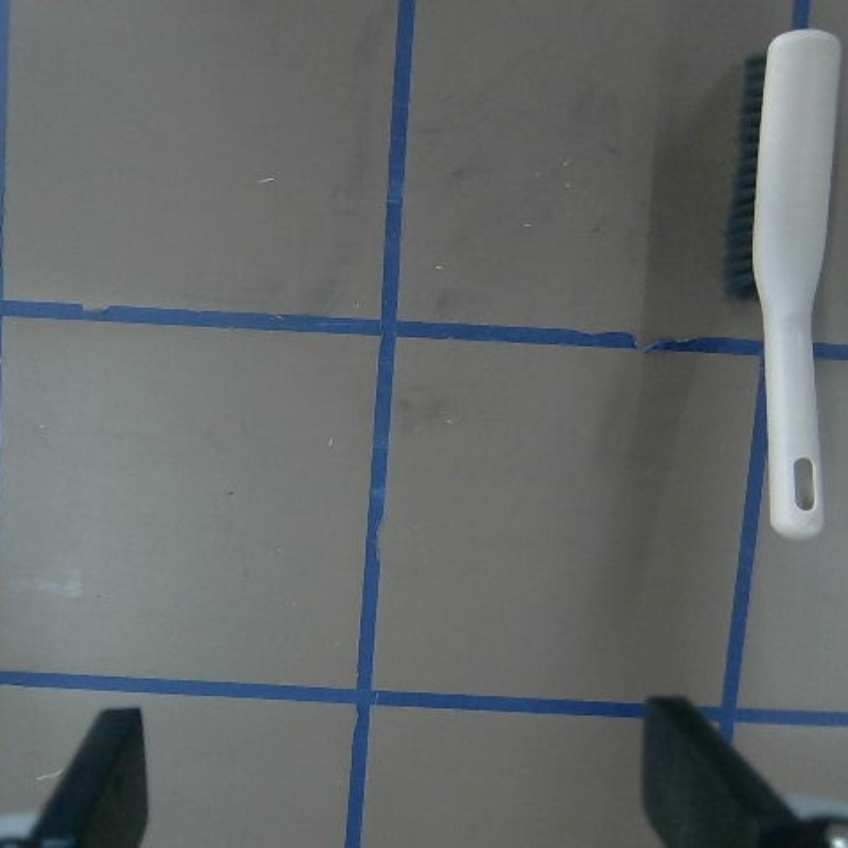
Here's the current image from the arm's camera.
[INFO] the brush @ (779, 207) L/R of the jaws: right
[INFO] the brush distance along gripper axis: 0.306 metres
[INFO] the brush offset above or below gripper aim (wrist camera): up 0.147 metres
